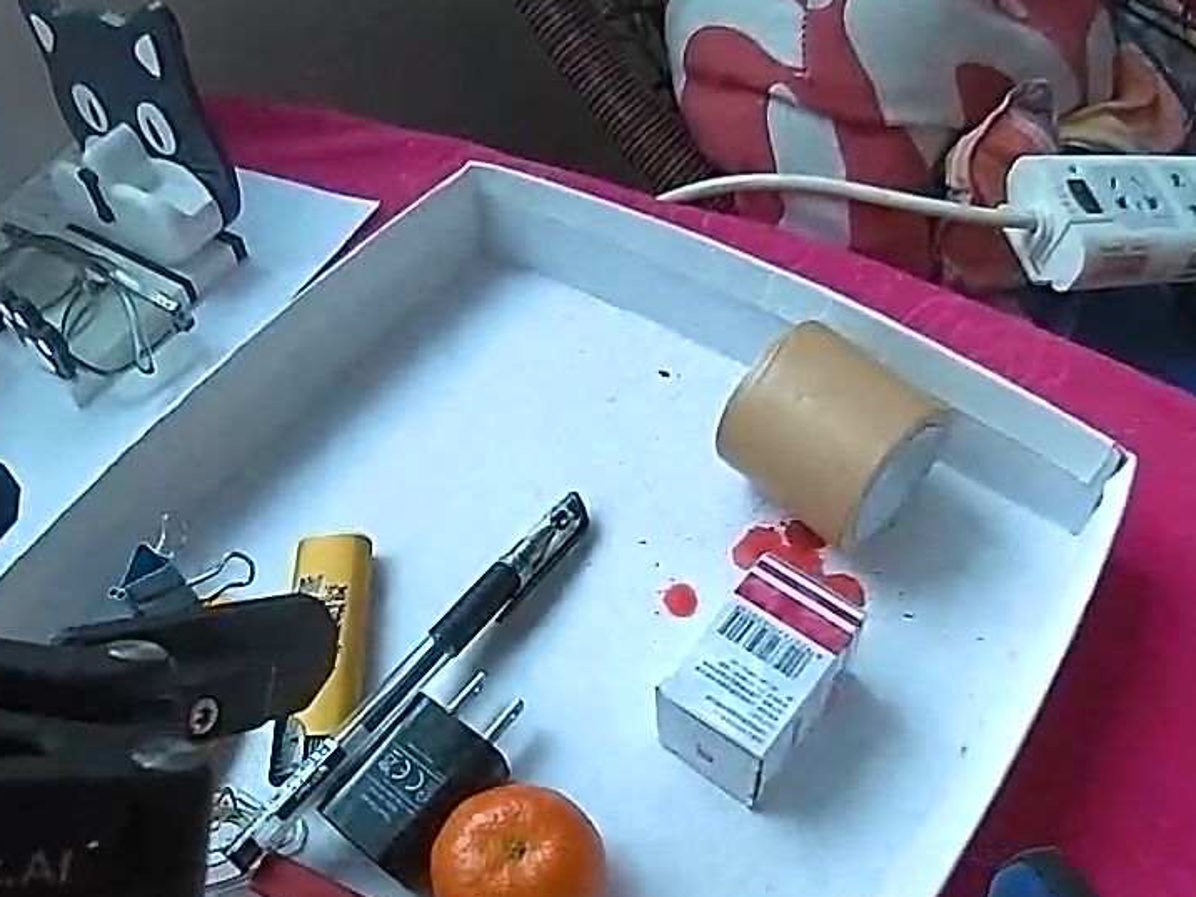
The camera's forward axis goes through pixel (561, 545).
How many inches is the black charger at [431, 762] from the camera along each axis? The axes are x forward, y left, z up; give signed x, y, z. (9.9, 1.2, -2.1)
